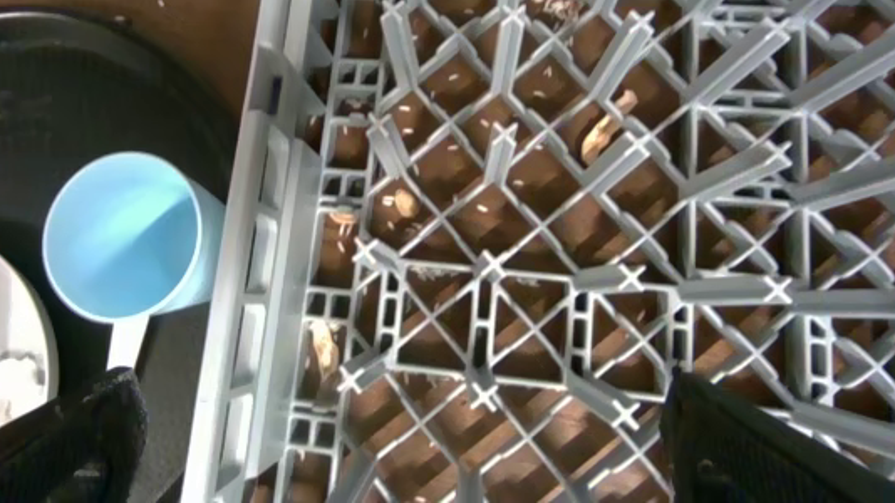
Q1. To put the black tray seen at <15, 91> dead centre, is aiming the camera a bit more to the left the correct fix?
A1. Yes

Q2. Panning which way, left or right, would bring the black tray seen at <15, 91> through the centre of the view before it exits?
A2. Left

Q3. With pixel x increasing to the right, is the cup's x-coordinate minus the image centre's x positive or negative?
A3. Negative

